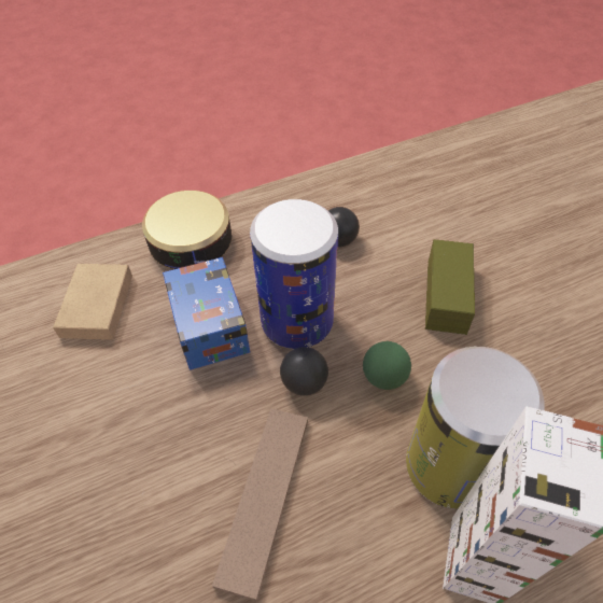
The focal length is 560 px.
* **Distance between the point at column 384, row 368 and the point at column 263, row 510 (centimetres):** 14.0
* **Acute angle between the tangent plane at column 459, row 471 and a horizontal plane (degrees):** 90
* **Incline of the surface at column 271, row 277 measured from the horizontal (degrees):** 90
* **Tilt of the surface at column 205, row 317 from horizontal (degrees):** 0
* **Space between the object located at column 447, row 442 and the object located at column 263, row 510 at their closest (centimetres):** 8.0
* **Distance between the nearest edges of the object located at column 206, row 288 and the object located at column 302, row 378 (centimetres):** 3.7
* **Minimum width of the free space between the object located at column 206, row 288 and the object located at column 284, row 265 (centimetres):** 1.7
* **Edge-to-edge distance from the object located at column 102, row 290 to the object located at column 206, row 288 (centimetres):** 4.5
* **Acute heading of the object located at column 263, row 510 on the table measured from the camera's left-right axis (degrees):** 75
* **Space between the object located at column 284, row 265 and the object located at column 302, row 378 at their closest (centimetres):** 1.2
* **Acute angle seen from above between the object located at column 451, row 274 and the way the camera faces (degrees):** 11
